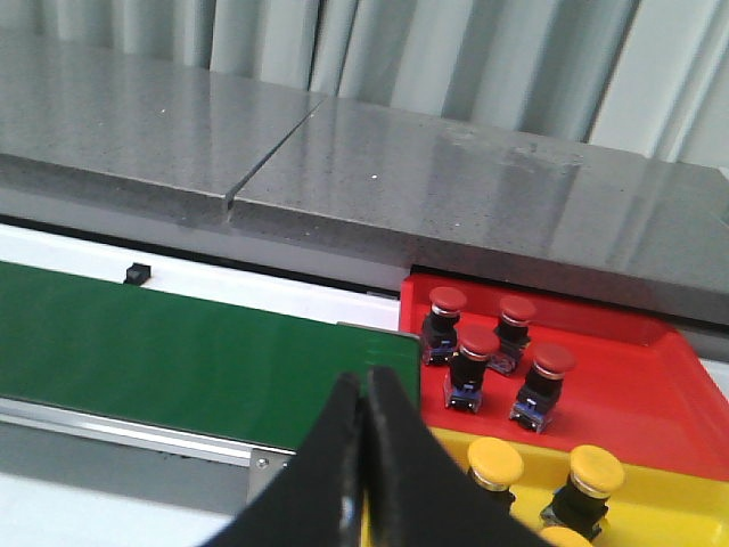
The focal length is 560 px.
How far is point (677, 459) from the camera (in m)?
0.506
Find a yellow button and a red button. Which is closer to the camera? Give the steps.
Yellow button: pixel (494, 460), depth ≈ 37.3 cm
Red button: pixel (449, 299), depth ≈ 54.8 cm
Depths: 37.3 < 54.8
Closer to the camera: yellow button
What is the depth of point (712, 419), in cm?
54.2
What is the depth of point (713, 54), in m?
1.054
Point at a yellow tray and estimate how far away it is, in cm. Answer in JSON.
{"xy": [662, 507], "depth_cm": 45.4}
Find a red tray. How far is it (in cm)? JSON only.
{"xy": [641, 399], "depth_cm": 57.8}
